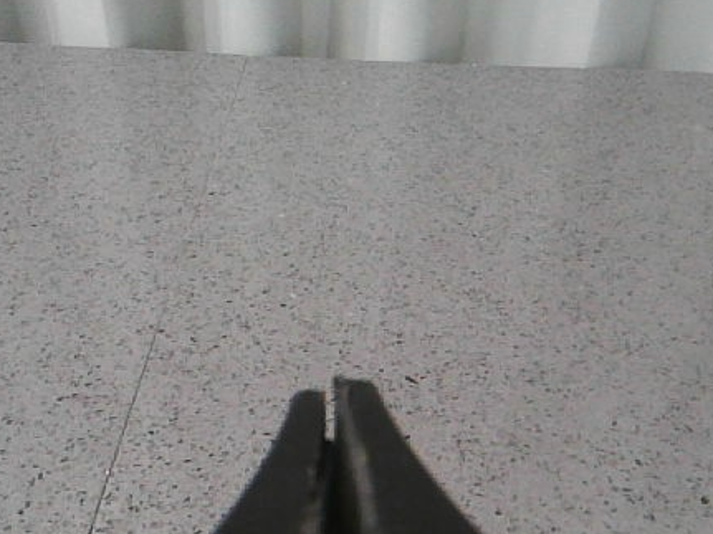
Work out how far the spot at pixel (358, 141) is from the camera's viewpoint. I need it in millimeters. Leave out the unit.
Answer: 558
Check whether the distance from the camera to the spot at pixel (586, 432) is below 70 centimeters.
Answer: Yes
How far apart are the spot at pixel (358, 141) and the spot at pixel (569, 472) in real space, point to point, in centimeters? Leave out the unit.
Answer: 28.5
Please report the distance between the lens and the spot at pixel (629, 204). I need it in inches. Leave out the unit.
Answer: 20.2
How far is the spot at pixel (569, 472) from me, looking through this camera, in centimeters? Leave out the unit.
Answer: 34.7
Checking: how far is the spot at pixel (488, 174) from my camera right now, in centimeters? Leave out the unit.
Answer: 53.3
